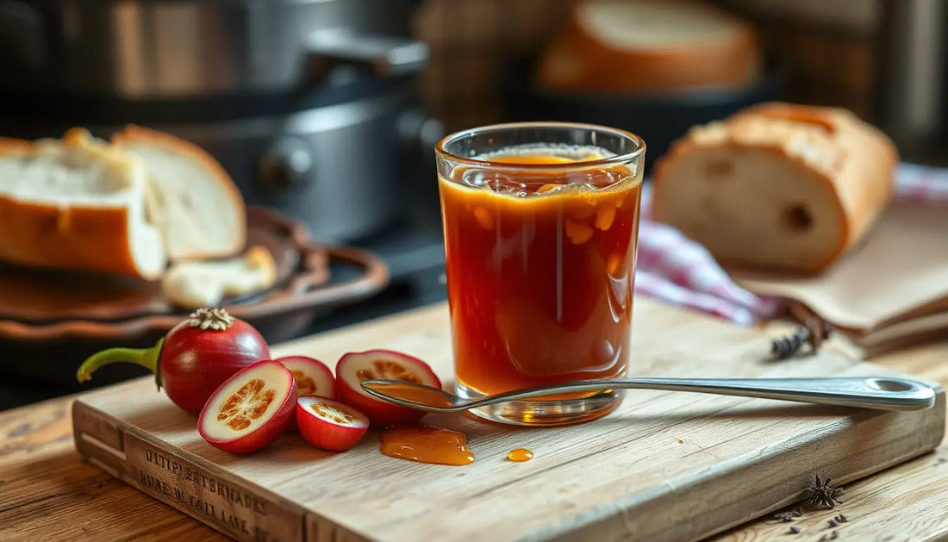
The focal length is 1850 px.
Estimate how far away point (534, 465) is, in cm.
53.9
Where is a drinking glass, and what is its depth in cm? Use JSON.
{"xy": [540, 262], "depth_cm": 56.1}
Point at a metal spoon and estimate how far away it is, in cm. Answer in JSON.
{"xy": [699, 386], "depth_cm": 57.5}
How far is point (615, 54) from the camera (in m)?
0.998
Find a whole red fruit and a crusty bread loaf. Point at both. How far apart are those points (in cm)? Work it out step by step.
Whole red fruit: pixel (192, 357), depth ≈ 57.1 cm
Crusty bread loaf: pixel (777, 184), depth ≈ 84.6 cm
Gap across the image ≈ 23.6 cm
Depth gap = 84.6 − 57.1 = 27.5 cm
Distance = √(gap across the image² + depth gap²) = √(23.6² + 27.5²) = 36.2 cm
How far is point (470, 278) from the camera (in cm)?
57.5
